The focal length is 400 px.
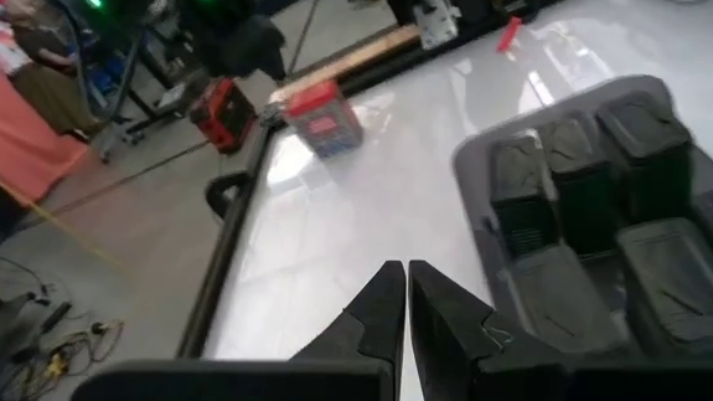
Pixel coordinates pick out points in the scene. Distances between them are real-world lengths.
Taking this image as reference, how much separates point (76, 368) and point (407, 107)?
2.22 m

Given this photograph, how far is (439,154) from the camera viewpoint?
1.419 feet

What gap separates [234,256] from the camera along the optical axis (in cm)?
49.0

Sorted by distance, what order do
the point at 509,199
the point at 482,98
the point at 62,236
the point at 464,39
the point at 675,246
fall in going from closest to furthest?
1. the point at 675,246
2. the point at 509,199
3. the point at 482,98
4. the point at 464,39
5. the point at 62,236

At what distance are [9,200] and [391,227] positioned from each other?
15.762ft

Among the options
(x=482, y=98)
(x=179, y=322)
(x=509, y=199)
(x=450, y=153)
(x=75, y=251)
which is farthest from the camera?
(x=75, y=251)

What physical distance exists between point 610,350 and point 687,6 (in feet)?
1.41

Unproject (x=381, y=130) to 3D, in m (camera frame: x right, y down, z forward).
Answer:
(0.033, -0.090, 0.523)

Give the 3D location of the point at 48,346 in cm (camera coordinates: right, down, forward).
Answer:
(-168.4, 80.2, 222.4)

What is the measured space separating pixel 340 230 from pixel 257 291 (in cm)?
10.8

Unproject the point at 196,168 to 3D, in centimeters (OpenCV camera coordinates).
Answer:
(-119.4, -24.1, 304.4)

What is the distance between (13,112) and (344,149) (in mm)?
4959

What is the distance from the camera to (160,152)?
3.69 m

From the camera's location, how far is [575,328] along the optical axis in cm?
16.5

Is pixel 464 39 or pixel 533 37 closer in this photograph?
pixel 533 37

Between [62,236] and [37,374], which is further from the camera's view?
[62,236]

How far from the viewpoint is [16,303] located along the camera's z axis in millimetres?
2494

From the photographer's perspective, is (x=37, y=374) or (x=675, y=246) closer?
(x=675, y=246)

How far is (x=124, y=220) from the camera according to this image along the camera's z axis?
118.34 inches

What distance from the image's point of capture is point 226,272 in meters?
0.47

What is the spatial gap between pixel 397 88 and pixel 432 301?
0.54m

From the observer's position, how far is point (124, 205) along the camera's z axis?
10.526 feet

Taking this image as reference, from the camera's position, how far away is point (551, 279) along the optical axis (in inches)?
7.26
